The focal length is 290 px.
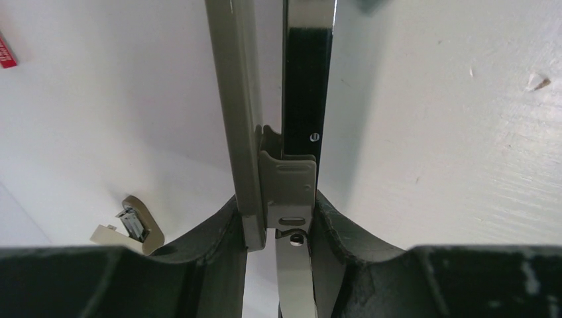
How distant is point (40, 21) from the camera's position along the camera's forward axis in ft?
0.603

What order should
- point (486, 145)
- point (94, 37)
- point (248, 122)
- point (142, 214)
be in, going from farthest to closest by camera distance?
point (142, 214), point (94, 37), point (486, 145), point (248, 122)

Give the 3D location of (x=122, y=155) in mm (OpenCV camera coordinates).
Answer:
(-137, -5, 242)

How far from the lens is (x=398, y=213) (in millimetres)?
148

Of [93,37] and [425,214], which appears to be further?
[93,37]

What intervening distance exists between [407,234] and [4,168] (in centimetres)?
56.9

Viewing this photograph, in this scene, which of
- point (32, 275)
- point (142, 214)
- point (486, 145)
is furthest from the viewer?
point (142, 214)

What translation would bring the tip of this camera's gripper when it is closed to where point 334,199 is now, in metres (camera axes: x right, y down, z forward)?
(0.031, 0.004, 0.013)

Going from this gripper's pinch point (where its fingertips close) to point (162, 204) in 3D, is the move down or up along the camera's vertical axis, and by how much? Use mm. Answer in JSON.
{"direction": "down", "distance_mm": 23}

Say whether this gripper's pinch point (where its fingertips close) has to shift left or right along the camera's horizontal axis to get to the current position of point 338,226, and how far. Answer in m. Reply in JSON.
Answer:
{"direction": "right", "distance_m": 0.020}

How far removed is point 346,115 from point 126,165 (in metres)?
0.207

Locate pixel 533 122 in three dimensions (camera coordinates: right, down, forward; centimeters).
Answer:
(8.7, -1.4, 9.8)

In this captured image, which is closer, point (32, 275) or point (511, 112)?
point (32, 275)

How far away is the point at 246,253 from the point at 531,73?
0.401ft

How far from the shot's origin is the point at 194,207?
241mm

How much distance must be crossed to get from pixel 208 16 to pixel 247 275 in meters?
0.253

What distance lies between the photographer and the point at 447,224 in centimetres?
13.9

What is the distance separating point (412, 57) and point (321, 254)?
0.078 metres

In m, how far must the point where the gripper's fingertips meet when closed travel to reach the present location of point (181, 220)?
0.154

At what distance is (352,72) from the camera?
0.115 meters

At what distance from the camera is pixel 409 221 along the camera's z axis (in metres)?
0.148

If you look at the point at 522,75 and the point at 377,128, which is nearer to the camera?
the point at 522,75

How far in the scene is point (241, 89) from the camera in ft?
0.264

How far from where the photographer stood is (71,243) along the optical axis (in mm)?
543

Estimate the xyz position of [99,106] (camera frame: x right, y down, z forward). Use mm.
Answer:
(-139, -41, 214)

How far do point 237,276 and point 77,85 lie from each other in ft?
0.651

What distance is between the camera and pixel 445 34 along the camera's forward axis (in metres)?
0.094
